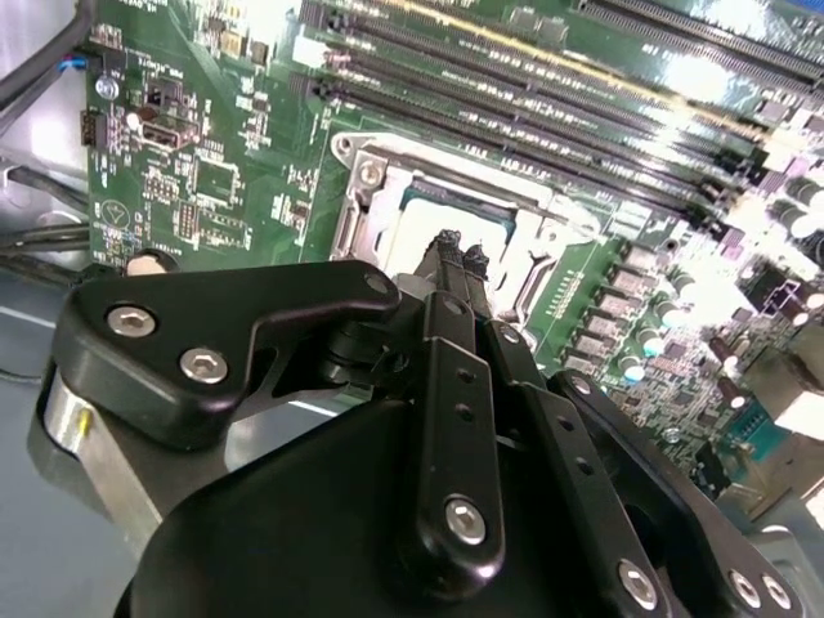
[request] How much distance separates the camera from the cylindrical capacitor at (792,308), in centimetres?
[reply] The camera is 18.7 cm from the cylindrical capacitor at (792,308).
